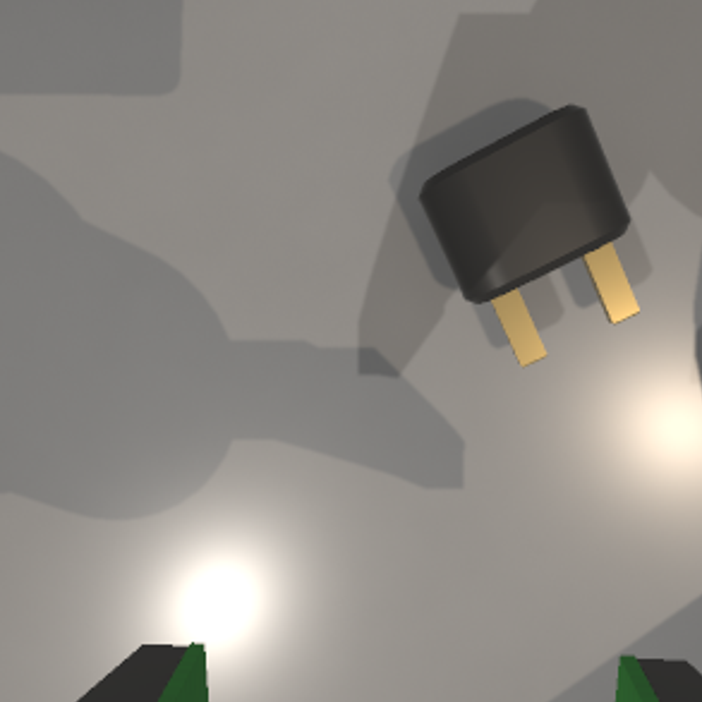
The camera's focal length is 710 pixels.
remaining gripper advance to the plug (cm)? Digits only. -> 5.1
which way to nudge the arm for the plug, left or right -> right
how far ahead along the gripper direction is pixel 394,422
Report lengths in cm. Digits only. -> 7.6
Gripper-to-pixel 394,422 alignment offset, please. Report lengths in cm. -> 0.5 to the left, then 2.4 up
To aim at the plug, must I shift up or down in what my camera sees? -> up
